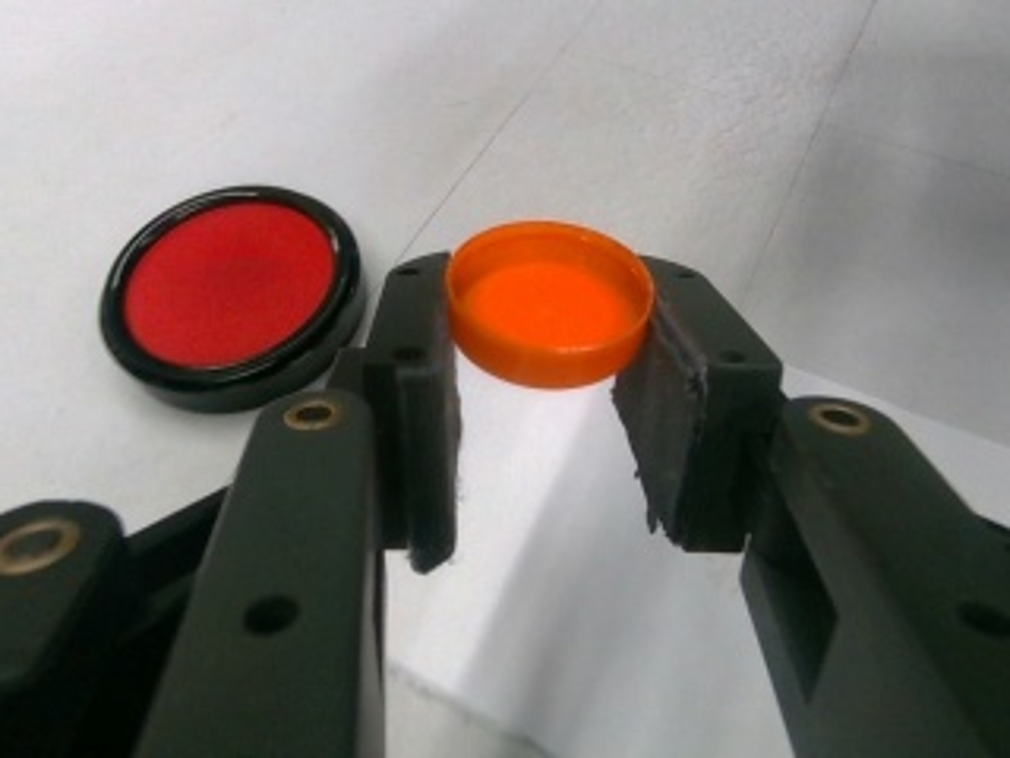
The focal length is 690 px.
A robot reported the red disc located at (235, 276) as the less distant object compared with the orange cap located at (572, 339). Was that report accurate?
no

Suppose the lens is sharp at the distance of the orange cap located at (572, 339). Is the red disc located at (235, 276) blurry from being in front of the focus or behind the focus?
behind the focus

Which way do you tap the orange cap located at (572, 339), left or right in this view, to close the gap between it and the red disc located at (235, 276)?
left

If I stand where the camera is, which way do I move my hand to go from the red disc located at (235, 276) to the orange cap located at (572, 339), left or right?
right

